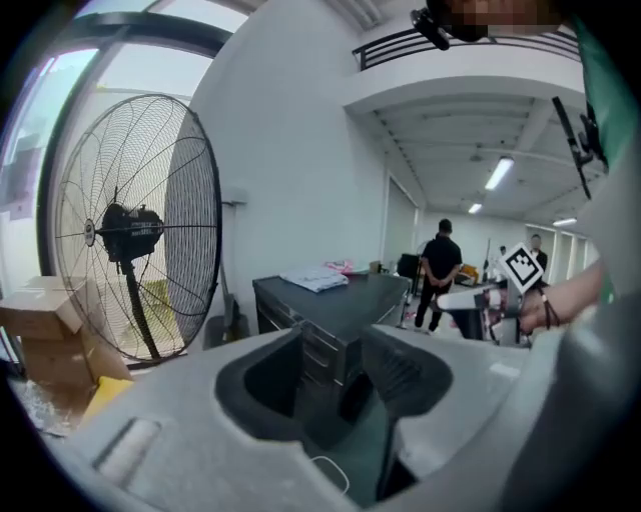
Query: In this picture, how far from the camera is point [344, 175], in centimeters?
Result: roughly 132.3 cm
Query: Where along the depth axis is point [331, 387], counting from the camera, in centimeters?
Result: roughly 30.7 cm
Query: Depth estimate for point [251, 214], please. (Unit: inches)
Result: roughly 30.6 in
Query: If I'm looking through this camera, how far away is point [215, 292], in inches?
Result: roughly 25.9 in
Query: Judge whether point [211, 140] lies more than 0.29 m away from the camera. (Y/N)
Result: Y
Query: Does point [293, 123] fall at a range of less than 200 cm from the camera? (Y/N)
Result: Y
